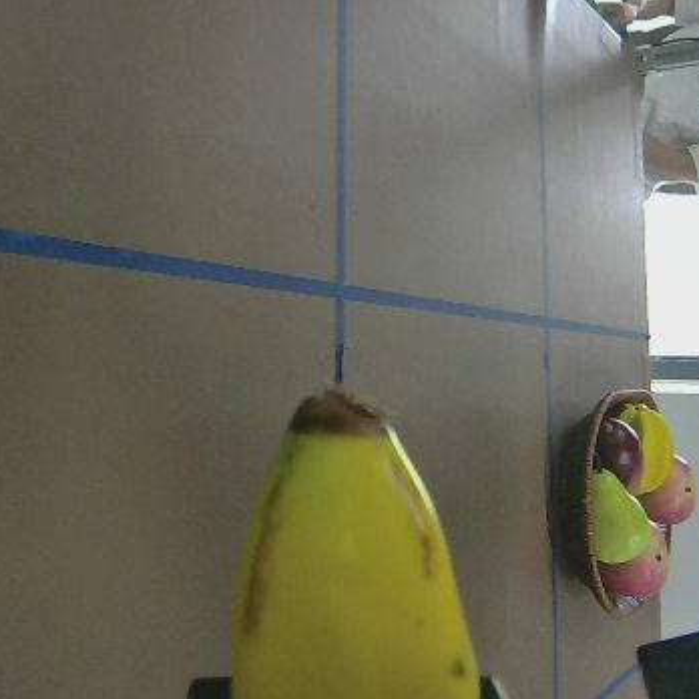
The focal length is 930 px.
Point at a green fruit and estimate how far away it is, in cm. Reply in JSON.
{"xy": [621, 523], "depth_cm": 89.5}
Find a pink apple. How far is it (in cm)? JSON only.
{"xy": [637, 577], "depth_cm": 93.6}
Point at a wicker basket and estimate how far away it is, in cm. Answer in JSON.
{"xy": [581, 442], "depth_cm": 95.3}
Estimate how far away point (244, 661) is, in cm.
12.9
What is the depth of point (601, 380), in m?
1.09
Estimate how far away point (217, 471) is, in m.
0.52
